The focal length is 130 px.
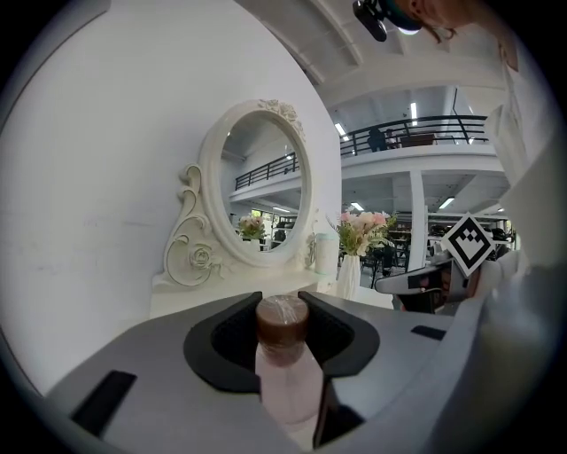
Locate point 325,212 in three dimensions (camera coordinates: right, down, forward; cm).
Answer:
(27.1, -9.3, 80.8)

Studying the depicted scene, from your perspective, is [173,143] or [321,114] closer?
[173,143]

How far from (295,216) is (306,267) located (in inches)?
10.24

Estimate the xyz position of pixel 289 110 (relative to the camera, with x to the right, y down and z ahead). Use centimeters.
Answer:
(3.2, -52.3, 48.6)

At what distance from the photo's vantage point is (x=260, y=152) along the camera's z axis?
0.472 meters

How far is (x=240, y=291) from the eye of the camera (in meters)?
0.346

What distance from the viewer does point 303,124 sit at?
2.075ft

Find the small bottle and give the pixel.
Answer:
[285, 372]

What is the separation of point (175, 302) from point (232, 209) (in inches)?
11.47

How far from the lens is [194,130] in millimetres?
283

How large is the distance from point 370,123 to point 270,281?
554.5cm

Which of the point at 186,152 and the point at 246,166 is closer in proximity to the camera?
the point at 186,152

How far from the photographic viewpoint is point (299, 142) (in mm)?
585

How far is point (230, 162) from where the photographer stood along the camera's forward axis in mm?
382

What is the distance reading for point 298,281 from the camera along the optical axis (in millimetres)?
479

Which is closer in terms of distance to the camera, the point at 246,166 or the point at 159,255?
the point at 159,255

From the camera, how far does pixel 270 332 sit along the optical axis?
7.4 cm

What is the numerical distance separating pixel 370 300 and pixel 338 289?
257mm
